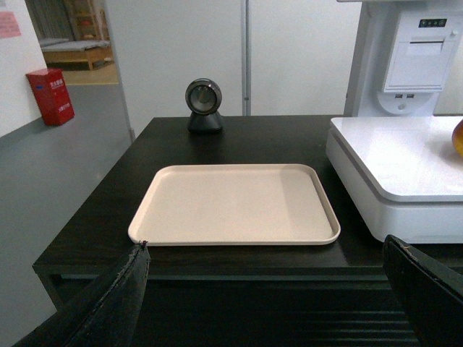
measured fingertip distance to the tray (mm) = 379
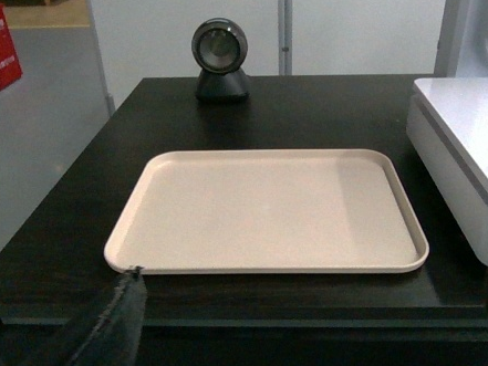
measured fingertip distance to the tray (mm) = 380
